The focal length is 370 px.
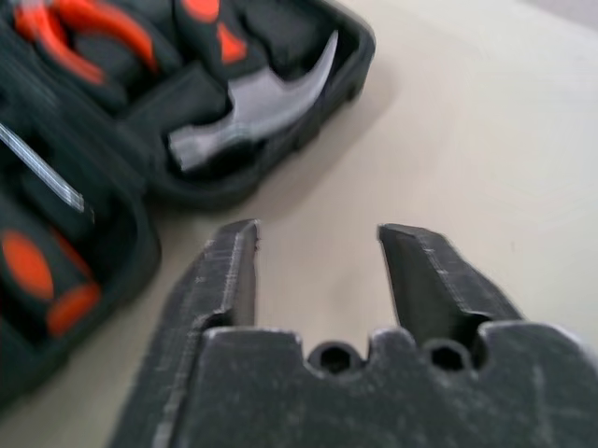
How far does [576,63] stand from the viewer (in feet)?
0.740

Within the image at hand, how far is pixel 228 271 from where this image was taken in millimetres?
69

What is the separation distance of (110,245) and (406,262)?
129 mm

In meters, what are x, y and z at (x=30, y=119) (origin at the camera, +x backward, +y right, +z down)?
(-0.177, -0.128, -0.048)

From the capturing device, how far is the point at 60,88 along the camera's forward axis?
0.177 metres

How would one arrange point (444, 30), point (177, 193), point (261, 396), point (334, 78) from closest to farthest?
point (261, 396) < point (177, 193) < point (334, 78) < point (444, 30)

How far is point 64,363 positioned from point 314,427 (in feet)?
0.491

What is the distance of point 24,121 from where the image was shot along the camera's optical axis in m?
0.177

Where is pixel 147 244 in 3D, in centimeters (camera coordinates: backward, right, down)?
(-14.4, -5.8, 0.9)

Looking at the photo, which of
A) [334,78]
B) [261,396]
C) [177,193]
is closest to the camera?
[261,396]

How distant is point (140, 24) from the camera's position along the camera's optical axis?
20.1 centimetres

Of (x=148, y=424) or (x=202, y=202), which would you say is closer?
(x=148, y=424)

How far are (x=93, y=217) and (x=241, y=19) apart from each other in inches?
5.30

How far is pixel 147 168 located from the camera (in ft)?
0.524

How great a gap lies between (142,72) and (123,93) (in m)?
0.024

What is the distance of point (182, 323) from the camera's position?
61 millimetres

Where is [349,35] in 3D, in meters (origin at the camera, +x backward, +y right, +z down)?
(-0.200, 0.028, -0.100)

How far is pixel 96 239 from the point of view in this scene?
0.531 ft

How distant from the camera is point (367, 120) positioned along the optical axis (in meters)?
0.204

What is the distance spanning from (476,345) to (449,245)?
0.089 feet

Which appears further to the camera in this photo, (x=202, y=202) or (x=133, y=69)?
(x=133, y=69)

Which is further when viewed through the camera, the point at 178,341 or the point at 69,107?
the point at 69,107
